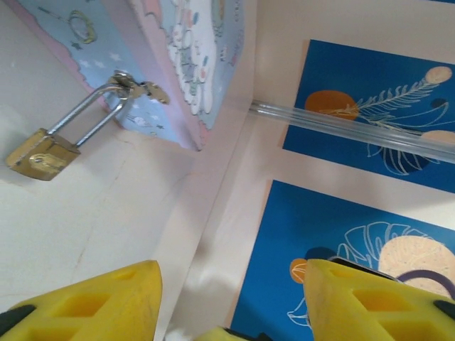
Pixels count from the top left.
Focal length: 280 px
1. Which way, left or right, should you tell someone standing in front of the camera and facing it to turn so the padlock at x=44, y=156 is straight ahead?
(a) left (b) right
b
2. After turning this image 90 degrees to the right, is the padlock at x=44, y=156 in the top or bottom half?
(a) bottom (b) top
b
